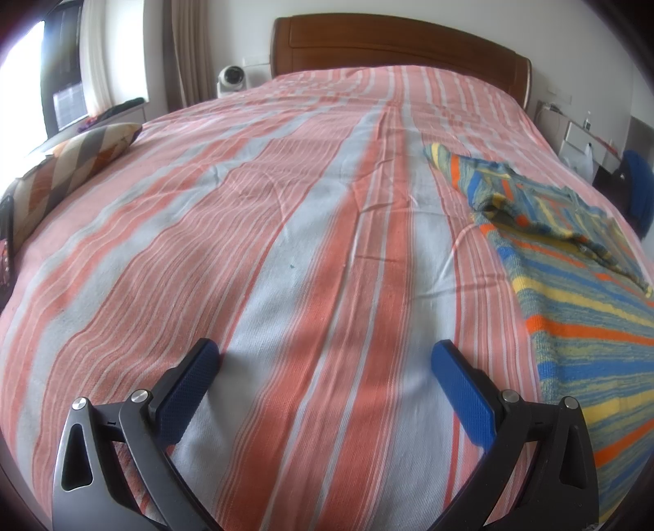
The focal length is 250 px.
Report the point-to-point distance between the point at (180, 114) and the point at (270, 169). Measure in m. 0.565 m
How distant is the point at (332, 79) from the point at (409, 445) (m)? 1.568 m
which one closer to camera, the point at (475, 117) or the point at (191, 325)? The point at (191, 325)
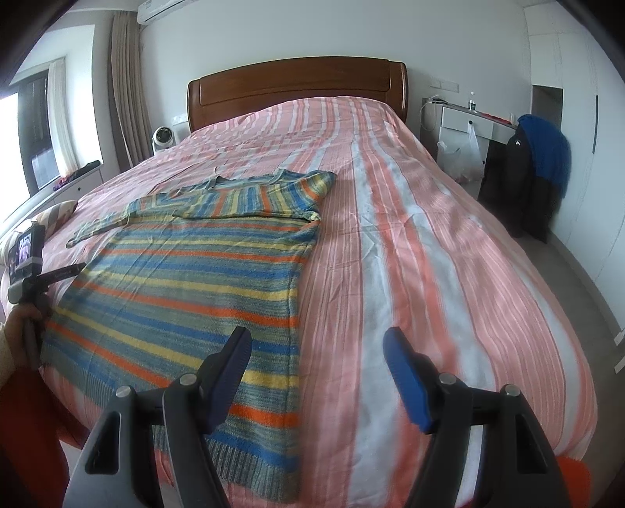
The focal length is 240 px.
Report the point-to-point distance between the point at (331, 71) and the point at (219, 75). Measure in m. 0.903 m
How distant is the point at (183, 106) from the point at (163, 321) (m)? 2.383 m
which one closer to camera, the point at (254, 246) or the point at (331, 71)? The point at (254, 246)
